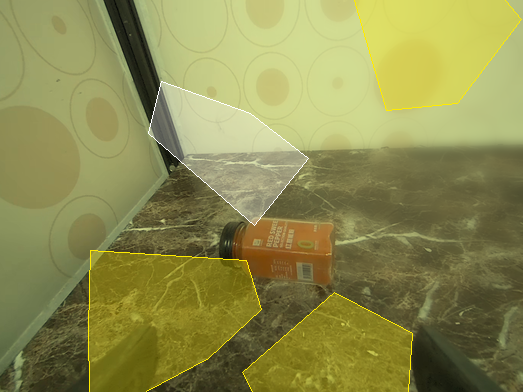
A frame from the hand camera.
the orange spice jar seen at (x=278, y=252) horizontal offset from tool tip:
left by 0.3 centimeters
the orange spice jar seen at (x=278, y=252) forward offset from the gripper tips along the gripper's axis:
12.0 centimeters
